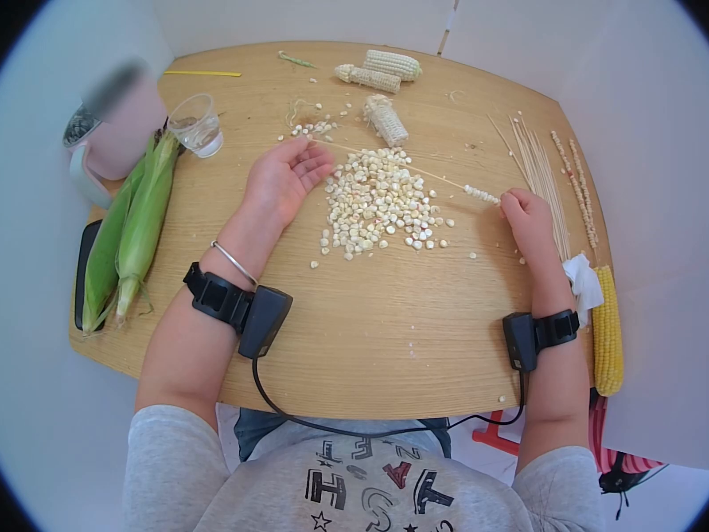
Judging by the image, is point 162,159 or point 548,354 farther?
point 162,159

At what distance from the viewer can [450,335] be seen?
287mm

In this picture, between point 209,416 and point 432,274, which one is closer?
point 209,416

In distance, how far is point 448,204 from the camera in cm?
32.6

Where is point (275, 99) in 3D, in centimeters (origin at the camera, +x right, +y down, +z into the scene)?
(-12.7, -26.4, 36.2)

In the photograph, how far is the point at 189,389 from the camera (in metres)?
0.20

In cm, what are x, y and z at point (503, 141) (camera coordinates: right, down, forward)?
(24.2, -20.7, 36.8)

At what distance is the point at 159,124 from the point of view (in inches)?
11.41

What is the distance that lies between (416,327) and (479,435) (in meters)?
0.90

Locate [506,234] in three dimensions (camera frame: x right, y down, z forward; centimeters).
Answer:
(20.3, -4.3, 32.4)

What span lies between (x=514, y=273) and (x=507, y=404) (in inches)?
6.68

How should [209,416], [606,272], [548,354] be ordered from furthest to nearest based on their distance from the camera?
[606,272]
[548,354]
[209,416]

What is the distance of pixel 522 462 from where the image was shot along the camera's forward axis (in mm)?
211

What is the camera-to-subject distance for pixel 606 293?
27.5 cm

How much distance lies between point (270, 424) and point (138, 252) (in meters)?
0.31

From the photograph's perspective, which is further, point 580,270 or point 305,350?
point 580,270

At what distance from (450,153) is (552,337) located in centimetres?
28.1

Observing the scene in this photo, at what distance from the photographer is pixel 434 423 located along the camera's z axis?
0.39 metres

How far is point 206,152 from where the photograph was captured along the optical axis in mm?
322

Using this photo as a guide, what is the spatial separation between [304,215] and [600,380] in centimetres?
48.4

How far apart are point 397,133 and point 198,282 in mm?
289

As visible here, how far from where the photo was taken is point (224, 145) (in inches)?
13.17

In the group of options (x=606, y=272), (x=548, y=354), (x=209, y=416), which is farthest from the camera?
(x=606, y=272)
